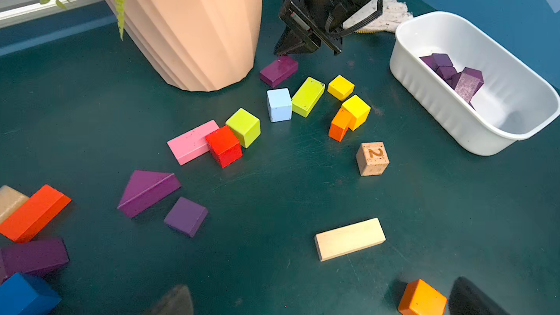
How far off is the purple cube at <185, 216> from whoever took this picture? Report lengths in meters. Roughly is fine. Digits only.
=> 0.27
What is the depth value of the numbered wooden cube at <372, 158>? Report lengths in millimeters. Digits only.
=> 319
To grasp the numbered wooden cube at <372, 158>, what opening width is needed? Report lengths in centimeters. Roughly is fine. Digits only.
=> 4
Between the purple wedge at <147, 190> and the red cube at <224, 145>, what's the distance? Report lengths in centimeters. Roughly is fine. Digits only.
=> 8
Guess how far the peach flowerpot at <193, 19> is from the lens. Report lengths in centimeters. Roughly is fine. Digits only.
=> 27
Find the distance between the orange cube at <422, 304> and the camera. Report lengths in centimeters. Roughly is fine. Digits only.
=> 24
